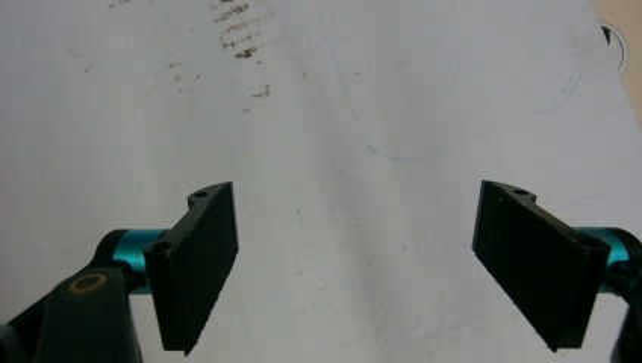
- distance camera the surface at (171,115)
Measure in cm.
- 24.3 centimeters.
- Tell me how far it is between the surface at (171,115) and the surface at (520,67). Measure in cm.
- 26.4 centimeters.
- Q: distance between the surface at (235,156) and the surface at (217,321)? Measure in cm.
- 12.0 centimeters.
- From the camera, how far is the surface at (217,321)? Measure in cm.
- 23.6 centimeters.
